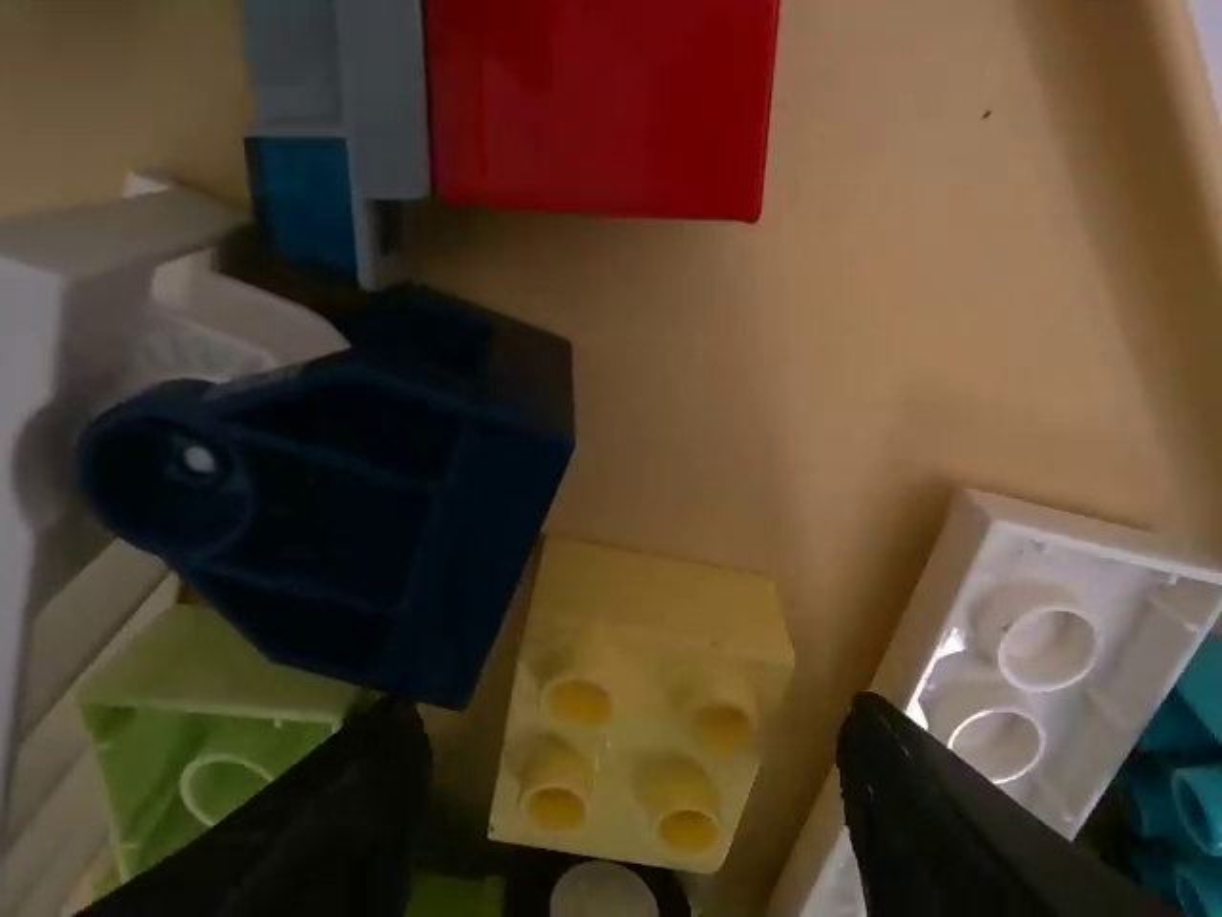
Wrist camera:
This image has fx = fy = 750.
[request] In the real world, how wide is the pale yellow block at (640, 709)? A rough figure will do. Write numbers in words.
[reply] three centimetres
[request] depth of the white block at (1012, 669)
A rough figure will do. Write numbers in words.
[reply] ten centimetres
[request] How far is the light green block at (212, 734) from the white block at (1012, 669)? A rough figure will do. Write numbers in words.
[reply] ten centimetres
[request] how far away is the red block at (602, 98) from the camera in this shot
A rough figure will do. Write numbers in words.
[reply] six centimetres
